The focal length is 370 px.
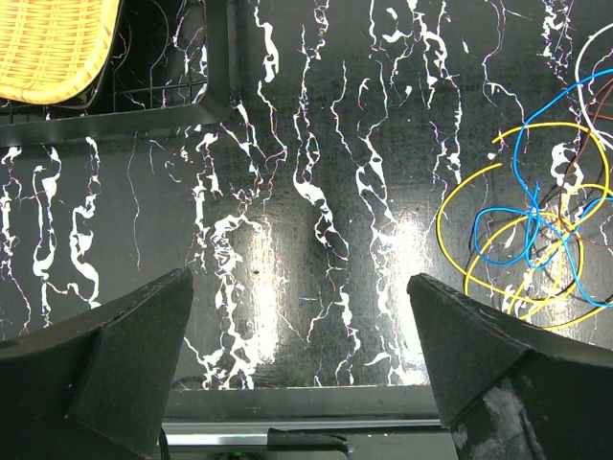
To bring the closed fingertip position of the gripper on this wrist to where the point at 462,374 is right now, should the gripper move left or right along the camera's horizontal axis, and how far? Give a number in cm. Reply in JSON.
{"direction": "right", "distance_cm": 4.5}

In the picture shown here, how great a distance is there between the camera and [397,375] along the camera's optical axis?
32.8 cm

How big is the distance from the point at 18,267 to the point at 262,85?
28.8 centimetres

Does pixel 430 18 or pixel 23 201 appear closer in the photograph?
pixel 430 18

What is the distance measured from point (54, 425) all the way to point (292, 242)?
269mm

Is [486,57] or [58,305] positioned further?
[58,305]

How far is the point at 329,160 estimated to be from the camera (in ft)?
1.074

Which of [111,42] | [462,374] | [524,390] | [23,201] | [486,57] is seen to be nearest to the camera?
[524,390]

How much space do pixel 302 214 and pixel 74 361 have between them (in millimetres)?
266

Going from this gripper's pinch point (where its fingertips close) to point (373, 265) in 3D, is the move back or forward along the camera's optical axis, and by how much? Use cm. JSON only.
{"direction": "forward", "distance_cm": 17.8}

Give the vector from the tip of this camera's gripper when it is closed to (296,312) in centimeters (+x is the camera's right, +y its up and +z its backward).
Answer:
(-0.8, -5.1, -18.4)

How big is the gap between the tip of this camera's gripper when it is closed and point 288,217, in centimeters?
18.6

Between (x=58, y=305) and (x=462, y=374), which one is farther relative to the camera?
(x=58, y=305)

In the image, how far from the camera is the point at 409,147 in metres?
0.322

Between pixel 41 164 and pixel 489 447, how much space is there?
408 millimetres

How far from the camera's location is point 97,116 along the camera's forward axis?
275mm

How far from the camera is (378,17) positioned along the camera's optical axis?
321mm

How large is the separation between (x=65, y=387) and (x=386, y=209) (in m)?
0.285

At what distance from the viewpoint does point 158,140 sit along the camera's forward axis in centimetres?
33.8

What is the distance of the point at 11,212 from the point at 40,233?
0.035m

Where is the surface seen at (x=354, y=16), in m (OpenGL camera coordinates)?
(0.041, 0.189, -0.322)

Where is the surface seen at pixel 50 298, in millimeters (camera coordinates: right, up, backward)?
(-244, -62, -350)

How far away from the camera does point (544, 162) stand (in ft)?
1.028

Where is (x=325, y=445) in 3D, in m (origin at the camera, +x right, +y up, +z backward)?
(0.015, -0.189, -0.332)

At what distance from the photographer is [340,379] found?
1.089ft

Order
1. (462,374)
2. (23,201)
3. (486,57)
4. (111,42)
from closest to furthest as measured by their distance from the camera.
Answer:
(462,374) < (111,42) < (486,57) < (23,201)

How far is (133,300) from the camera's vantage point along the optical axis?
10.4 centimetres
